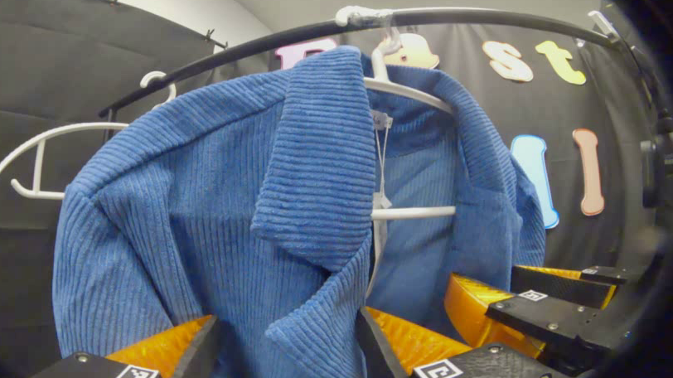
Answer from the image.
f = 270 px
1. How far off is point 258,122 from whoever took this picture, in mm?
~136 millimeters
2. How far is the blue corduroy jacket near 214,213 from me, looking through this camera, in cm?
~12.3 centimeters
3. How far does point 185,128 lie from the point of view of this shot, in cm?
~12.2 centimeters
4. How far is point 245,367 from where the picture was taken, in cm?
~11.2 centimeters
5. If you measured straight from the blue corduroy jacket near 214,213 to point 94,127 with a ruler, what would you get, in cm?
~22.6 centimeters
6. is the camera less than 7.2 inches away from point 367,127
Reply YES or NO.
YES
